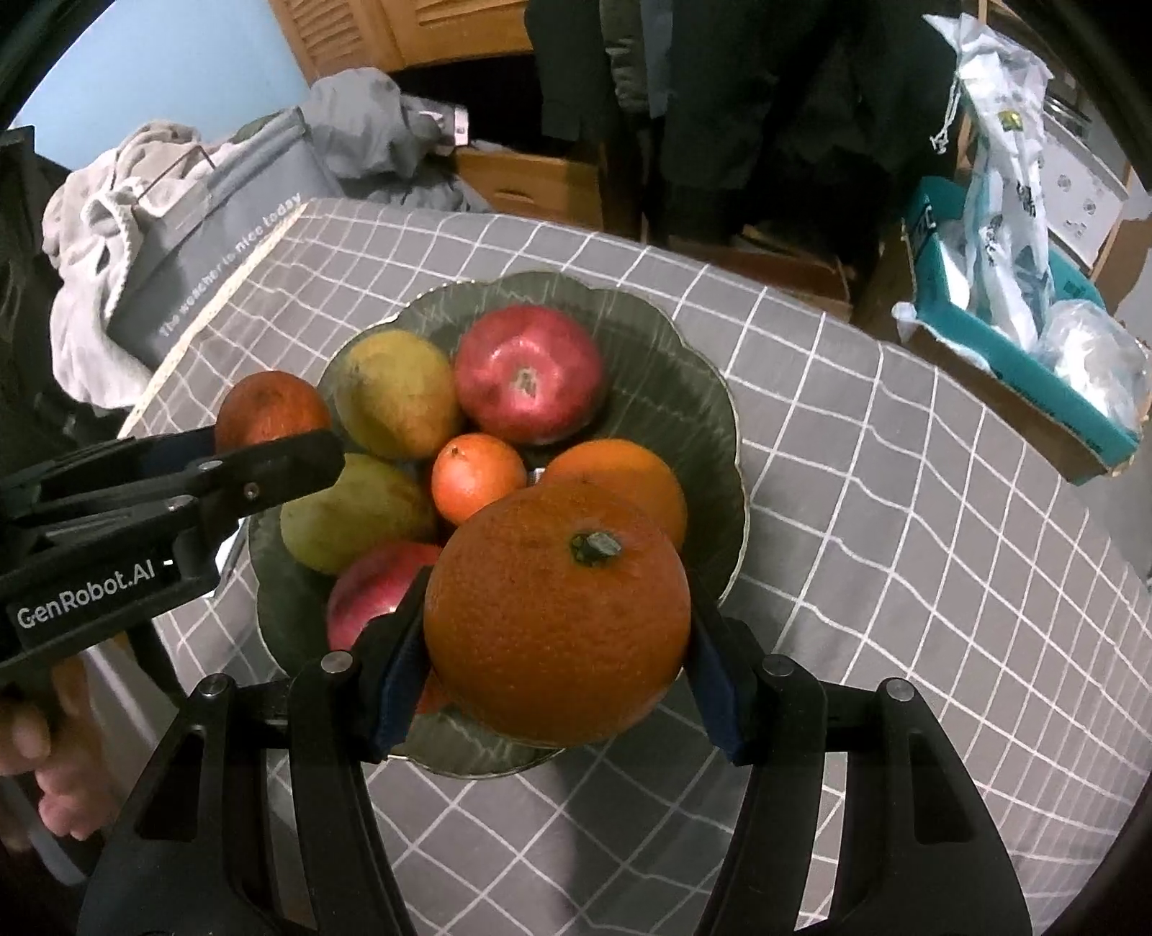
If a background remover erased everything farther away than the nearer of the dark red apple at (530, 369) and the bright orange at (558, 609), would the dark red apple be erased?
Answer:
yes
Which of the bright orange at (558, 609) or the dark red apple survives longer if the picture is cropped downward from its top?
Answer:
the bright orange
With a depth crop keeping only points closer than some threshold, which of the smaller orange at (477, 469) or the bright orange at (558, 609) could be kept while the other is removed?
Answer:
the bright orange
